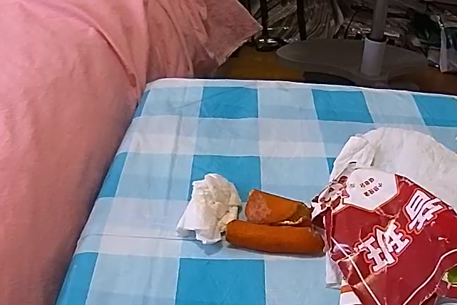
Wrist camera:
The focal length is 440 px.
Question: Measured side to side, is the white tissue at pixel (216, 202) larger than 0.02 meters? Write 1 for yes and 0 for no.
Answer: 1

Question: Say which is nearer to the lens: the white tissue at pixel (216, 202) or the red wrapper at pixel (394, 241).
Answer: The red wrapper

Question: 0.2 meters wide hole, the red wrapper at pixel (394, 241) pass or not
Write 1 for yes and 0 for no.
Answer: 1

